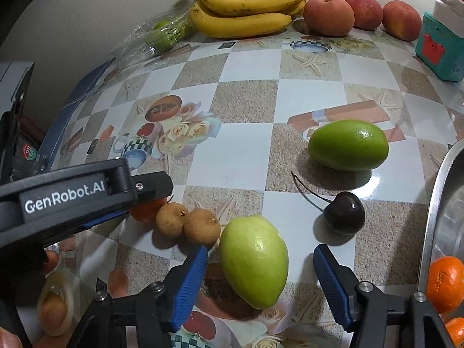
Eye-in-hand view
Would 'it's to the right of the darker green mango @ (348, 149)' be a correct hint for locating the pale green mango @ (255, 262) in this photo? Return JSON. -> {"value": "no"}
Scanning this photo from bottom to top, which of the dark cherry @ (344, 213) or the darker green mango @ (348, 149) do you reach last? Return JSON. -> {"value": "the darker green mango"}
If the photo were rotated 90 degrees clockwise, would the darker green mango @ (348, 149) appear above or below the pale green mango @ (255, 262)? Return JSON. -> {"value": "below"}
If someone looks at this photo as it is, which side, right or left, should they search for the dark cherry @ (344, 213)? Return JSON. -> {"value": "right"}
